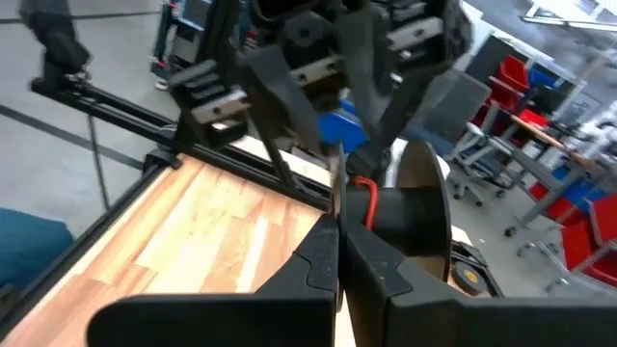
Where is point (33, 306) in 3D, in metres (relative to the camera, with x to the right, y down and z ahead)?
(-0.272, 0.128, 0.303)

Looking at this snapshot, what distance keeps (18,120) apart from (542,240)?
13.149 ft

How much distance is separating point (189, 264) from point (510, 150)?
3750 millimetres

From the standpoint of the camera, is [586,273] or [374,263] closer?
[374,263]

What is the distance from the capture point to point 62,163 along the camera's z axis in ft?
4.70

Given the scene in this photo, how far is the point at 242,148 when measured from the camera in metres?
0.71

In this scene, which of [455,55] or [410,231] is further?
[455,55]

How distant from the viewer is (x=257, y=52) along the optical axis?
0.586ft

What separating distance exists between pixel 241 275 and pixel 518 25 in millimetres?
5353

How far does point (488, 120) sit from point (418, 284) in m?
3.81

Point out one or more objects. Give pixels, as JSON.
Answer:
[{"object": "red cord", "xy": [371, 204]}, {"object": "small black reel", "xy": [415, 217]}]

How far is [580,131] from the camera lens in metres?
2.77

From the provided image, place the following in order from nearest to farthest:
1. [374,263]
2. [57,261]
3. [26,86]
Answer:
[374,263], [57,261], [26,86]

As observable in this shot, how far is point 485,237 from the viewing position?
285.5 cm

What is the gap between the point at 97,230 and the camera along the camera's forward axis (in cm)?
40.1

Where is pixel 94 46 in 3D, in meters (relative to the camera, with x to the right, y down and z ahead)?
(-1.694, -1.011, 2.431)

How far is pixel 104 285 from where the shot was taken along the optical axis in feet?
1.14

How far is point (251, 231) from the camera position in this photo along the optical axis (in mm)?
516
